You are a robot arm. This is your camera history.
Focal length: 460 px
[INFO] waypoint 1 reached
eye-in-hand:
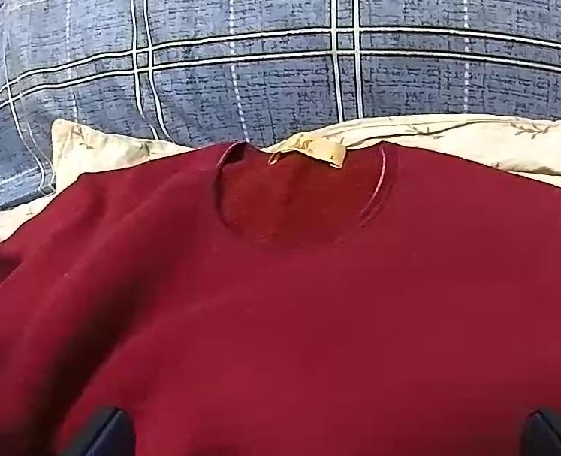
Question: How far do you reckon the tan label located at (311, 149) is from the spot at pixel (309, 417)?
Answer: The distance is about 17.8 cm.

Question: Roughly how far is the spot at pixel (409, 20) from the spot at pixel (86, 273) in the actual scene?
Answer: Just about 23.8 cm.

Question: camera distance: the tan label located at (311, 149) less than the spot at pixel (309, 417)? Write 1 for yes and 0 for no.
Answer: 0

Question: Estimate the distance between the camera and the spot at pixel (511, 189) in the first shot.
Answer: Close to 22.6 cm.

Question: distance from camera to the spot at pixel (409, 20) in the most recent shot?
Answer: I'd estimate 26.9 cm.

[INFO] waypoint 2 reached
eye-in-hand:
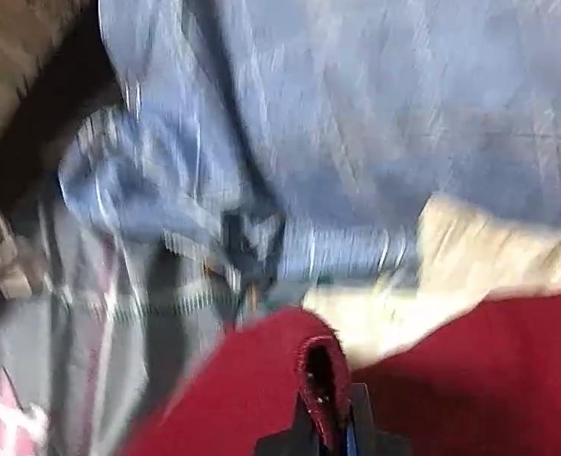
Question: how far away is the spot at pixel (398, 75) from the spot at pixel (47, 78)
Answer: About 37.9 cm.

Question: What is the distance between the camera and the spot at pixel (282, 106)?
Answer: Looks like 36.4 cm.

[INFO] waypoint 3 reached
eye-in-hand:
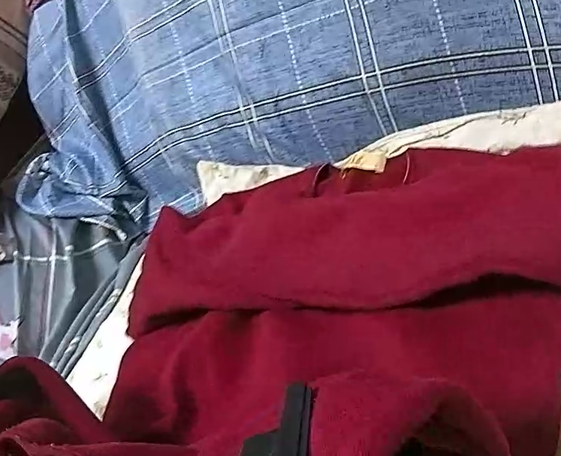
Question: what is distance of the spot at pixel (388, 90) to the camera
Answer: That's 41.1 cm.

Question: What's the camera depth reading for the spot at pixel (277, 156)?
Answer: 51.3 cm or so.

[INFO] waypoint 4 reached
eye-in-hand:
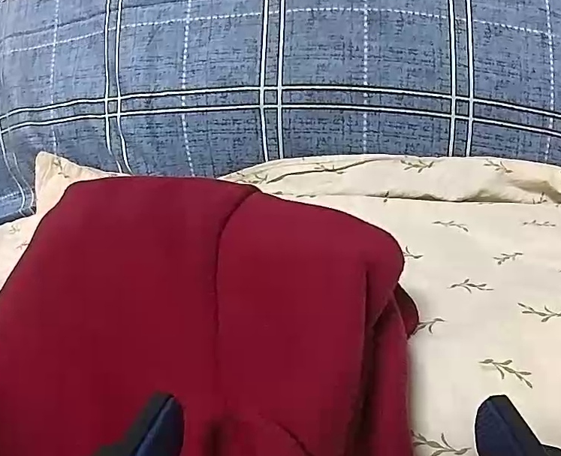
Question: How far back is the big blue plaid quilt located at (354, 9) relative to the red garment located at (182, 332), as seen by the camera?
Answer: 18.5 cm behind.

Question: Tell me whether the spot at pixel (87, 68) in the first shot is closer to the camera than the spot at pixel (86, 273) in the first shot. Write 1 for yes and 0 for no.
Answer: 0

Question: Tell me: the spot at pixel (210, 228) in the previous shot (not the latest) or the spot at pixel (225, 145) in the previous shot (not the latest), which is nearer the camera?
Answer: The spot at pixel (210, 228) in the previous shot (not the latest) is nearer the lens.

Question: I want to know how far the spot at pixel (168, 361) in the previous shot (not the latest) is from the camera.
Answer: The depth is 30.2 cm.

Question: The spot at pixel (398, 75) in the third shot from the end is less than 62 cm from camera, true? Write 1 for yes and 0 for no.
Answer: 1

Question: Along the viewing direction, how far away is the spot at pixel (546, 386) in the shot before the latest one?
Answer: Estimated at 17.4 cm.

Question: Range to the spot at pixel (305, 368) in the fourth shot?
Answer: I'd estimate 13.8 cm.

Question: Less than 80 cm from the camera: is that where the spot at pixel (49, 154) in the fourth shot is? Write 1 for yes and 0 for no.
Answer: 1

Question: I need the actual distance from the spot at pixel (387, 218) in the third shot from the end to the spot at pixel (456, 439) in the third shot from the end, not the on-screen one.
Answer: Around 19.4 cm, point to point.

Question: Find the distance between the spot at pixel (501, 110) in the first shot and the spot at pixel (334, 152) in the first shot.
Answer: I get 11.5 cm.

